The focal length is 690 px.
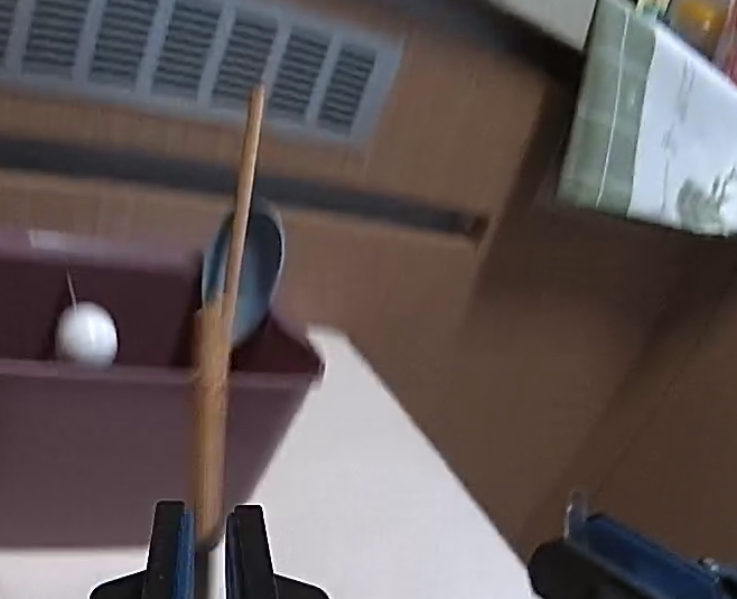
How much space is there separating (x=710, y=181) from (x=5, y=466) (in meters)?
0.695

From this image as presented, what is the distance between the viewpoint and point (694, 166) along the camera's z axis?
2.096 feet

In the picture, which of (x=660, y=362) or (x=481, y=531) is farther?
(x=660, y=362)

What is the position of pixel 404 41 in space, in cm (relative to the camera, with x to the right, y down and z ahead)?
(3.1, -17.4, 44.8)

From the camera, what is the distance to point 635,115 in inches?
21.65

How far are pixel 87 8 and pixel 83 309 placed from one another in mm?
194

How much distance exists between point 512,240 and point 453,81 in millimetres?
180

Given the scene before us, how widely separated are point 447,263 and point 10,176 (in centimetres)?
35.9

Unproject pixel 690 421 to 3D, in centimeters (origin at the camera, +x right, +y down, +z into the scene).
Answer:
(43.0, 14.8, 82.6)

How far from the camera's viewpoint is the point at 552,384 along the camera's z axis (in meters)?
0.807

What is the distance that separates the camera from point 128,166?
0.393 m

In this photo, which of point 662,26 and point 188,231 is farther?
point 662,26

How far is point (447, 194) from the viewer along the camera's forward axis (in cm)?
54.4

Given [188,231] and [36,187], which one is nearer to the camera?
[36,187]

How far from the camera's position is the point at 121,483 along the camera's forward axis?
10.29 inches

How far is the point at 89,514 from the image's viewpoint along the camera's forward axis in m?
0.263

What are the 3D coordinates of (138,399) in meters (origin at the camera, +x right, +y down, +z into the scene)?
(-0.084, 0.037, 0.240)

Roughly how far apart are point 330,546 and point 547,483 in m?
0.701

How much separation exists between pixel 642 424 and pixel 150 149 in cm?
75.1

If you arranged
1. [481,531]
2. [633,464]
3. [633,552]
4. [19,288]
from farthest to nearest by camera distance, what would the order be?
[633,464], [481,531], [19,288], [633,552]

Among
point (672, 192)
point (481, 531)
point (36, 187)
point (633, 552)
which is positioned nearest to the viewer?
point (633, 552)

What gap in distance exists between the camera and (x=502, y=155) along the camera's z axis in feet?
1.820

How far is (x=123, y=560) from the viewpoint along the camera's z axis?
27.9 cm
